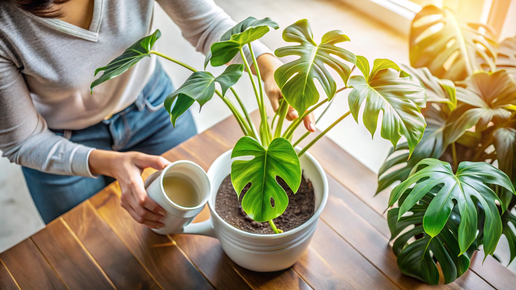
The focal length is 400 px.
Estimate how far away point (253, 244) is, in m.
0.765
